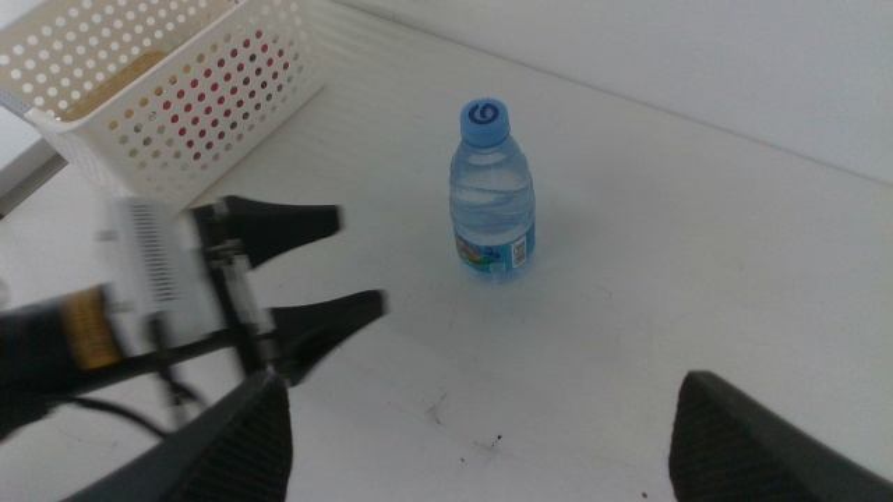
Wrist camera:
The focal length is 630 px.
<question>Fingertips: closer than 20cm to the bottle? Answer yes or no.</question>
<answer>no</answer>
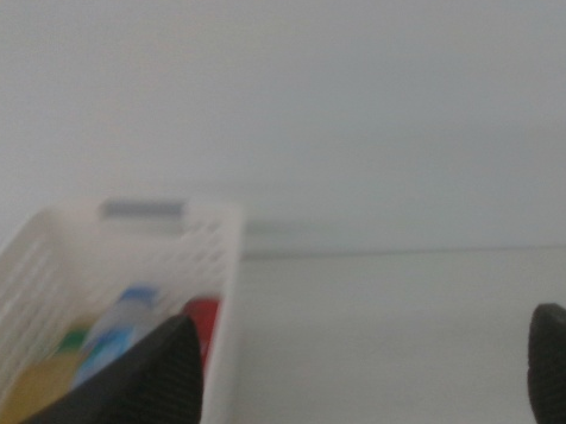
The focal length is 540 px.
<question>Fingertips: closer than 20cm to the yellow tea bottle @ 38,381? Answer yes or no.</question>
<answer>no</answer>
